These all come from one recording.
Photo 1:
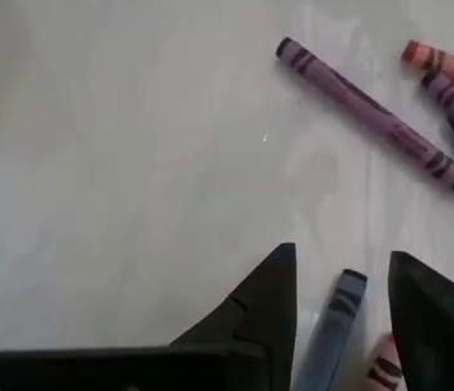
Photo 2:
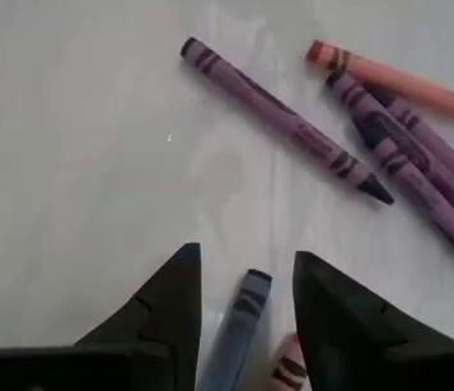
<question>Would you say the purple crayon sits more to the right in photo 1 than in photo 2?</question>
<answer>yes</answer>
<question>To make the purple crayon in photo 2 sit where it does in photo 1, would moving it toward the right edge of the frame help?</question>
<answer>yes</answer>
